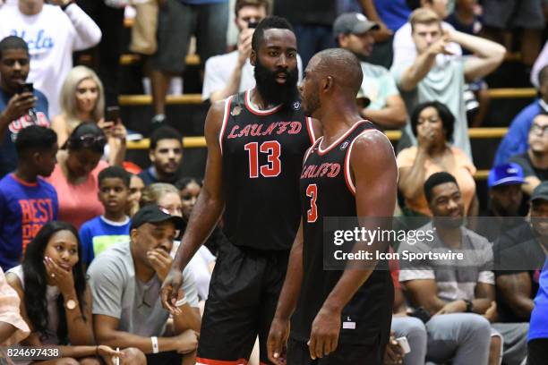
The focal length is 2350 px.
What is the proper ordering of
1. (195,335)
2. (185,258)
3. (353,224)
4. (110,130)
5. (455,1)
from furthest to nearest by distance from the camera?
(455,1) > (110,130) > (195,335) > (185,258) > (353,224)

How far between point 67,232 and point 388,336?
4564 mm

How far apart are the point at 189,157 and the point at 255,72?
8.01 meters

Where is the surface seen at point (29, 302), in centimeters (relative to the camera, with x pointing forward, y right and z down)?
(1405, -146, 72)

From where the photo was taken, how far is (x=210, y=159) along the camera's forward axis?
11.8 meters

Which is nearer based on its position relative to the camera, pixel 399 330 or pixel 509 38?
pixel 399 330

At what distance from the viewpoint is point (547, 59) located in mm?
21687

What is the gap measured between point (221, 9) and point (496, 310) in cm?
515

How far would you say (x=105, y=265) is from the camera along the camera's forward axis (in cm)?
1450

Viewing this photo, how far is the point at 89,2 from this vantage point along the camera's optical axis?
64.7ft

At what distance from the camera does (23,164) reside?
51.4ft

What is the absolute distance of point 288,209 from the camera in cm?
1141

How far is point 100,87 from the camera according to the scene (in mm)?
17594

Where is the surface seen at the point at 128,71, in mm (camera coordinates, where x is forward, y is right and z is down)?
(21797, -1352, -1036)

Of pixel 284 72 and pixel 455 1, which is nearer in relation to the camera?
pixel 284 72

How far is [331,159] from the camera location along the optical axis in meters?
10.1

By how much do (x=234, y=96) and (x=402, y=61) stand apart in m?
7.98

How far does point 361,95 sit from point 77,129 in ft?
9.20

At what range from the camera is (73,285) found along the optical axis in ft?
46.4

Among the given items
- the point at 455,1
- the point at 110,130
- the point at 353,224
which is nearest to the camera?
the point at 353,224

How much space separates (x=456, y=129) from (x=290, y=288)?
910cm

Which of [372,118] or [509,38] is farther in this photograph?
[509,38]

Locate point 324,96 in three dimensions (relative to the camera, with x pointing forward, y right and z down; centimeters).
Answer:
(1018, 22, -38)
